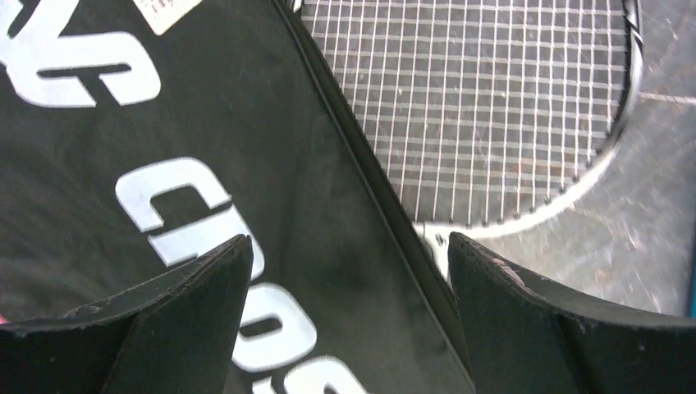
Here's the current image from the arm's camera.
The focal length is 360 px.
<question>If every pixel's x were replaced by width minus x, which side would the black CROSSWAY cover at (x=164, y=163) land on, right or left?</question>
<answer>Right.</answer>
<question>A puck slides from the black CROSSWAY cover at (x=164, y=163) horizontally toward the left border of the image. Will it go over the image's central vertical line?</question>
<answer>No.</answer>
